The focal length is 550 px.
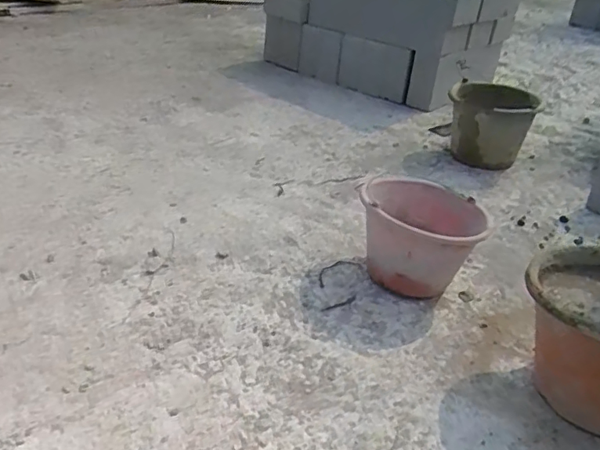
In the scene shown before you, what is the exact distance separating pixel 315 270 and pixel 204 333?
278 millimetres

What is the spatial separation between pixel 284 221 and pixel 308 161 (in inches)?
13.85

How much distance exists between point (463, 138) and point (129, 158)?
3.057 ft

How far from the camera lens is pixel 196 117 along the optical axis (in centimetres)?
173.9

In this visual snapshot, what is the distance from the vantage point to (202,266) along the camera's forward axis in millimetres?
1063

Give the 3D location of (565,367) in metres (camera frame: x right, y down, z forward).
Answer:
(0.373, 0.199, 0.773)

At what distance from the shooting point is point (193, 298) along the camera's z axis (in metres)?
0.980

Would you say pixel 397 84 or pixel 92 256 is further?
pixel 397 84

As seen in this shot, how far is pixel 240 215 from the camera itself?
1.252m

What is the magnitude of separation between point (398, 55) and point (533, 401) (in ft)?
4.804

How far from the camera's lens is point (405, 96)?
6.632 feet

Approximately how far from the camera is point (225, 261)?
108.8 cm

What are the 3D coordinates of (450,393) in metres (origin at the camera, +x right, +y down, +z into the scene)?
(0.228, 0.257, 0.839)

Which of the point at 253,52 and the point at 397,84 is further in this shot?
the point at 253,52

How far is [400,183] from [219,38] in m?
1.811

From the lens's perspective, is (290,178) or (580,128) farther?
(580,128)

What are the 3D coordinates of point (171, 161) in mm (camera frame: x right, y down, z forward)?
(-341, -168, 1466)

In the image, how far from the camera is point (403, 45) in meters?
1.986

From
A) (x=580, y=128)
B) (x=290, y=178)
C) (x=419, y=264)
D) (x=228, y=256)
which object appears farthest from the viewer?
(x=580, y=128)

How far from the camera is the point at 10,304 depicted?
91.9 centimetres

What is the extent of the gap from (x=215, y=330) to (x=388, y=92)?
139.6cm

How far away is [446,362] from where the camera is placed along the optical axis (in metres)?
0.899

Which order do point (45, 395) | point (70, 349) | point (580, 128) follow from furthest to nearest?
point (580, 128), point (70, 349), point (45, 395)
